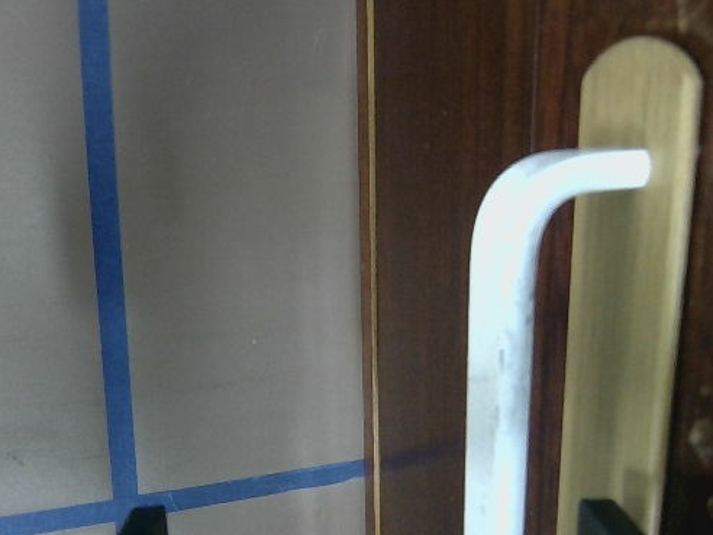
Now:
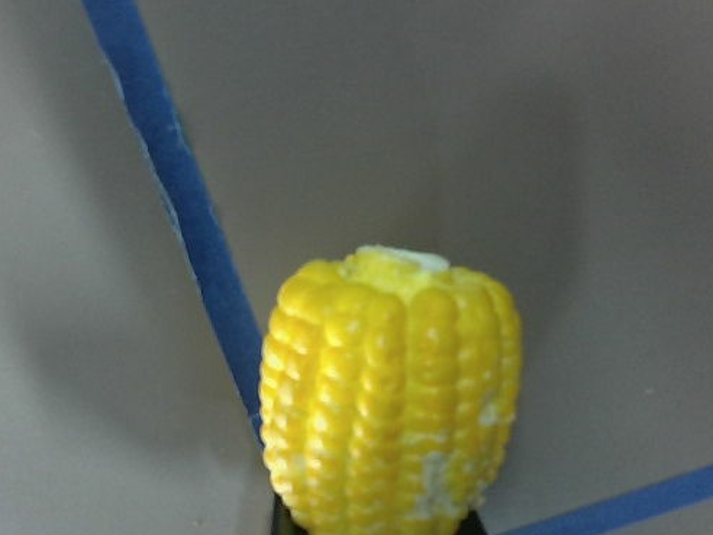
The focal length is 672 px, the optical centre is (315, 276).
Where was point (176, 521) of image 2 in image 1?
out of view
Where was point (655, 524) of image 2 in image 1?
out of view
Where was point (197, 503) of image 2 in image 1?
out of view
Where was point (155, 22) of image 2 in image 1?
out of view
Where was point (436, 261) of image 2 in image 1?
out of view
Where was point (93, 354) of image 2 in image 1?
out of view
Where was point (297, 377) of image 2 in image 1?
out of view
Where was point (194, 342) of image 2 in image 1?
out of view
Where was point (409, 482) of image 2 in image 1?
out of view
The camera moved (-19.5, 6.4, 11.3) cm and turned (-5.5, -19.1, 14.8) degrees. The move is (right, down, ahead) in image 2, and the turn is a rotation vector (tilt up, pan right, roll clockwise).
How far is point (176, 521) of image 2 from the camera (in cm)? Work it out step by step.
In image 1: out of view, so can't triangulate
Depth by eye ~ 18.1 cm
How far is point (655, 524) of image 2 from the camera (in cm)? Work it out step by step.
In image 1: out of view, so can't triangulate
Depth by eye ~ 18.9 cm
